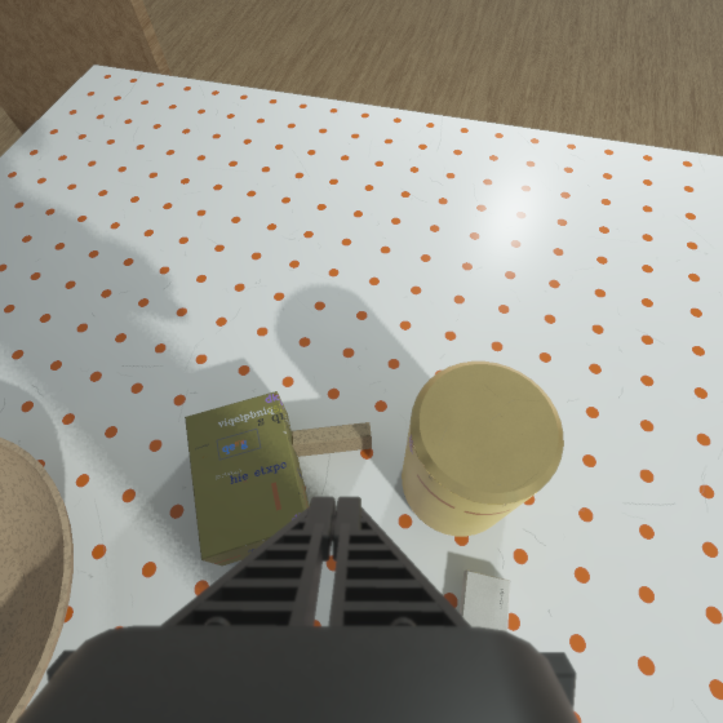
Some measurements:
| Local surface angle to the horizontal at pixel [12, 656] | 33° |
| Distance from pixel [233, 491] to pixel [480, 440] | 15 cm |
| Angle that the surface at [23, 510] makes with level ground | 38° |
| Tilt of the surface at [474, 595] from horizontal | 0° |
